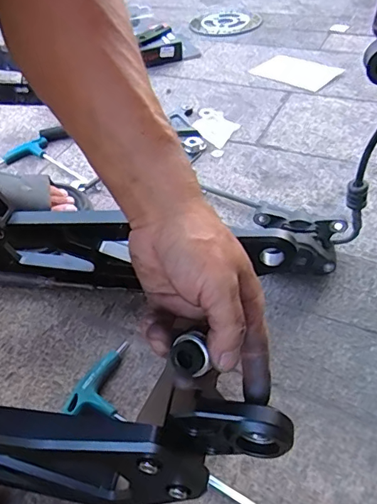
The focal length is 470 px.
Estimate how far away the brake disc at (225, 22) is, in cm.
116.5
